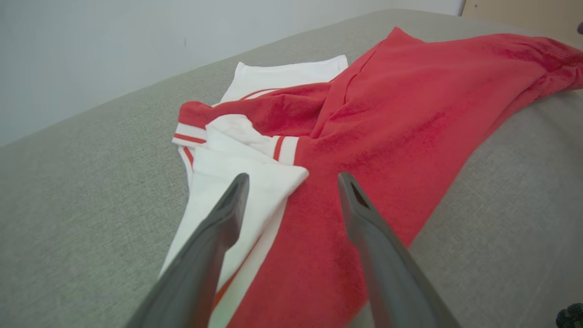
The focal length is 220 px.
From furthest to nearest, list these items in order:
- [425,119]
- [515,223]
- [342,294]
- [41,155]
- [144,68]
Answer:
[144,68], [41,155], [425,119], [515,223], [342,294]

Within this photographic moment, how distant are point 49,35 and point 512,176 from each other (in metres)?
0.681

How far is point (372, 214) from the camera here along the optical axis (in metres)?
0.079

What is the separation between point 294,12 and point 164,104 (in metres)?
0.529

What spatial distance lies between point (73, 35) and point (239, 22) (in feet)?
1.123

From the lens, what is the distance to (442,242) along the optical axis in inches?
4.80

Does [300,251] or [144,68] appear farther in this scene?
[144,68]

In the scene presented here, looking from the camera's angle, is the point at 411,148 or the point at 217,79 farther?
the point at 217,79

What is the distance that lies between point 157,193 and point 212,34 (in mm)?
511

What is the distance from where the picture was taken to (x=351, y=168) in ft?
0.459

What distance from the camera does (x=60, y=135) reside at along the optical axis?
0.239m

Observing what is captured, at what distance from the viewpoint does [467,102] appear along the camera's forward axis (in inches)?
7.01

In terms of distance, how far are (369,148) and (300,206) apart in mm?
61

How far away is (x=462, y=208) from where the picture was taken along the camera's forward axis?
0.441 ft

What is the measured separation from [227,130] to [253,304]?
0.349ft

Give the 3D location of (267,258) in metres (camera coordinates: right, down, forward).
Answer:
(-0.012, 0.050, 0.111)

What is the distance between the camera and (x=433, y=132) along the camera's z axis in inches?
6.32

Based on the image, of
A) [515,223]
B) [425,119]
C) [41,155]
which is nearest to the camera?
[515,223]

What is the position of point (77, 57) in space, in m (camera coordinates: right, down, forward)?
(-0.418, -0.197, 0.417)

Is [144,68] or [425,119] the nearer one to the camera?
[425,119]

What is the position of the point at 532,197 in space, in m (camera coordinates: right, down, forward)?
(0.156, 0.026, 0.135)

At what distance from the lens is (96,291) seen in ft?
0.370

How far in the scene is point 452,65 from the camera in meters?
0.210
